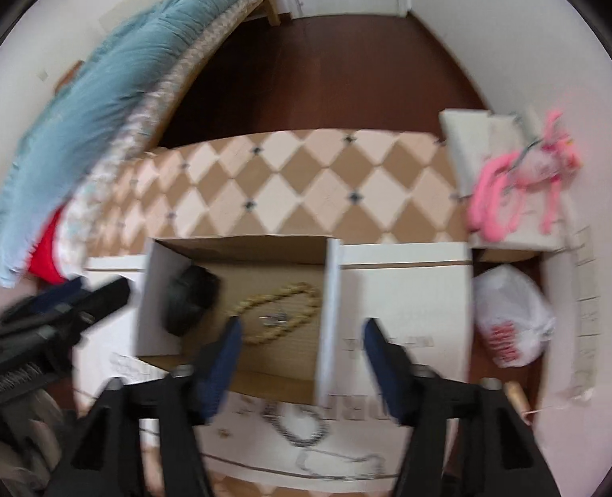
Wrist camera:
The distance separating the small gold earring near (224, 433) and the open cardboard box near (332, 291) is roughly 205 millimetres.
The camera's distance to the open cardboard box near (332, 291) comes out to 162 millimetres.
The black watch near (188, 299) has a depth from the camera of 208 millimetres.
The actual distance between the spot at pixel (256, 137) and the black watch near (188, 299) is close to 231 millimetres.
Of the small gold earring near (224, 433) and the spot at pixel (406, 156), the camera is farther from the spot at pixel (406, 156).
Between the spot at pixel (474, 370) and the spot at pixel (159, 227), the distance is 816 millimetres.
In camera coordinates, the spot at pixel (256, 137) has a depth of 313 millimetres.
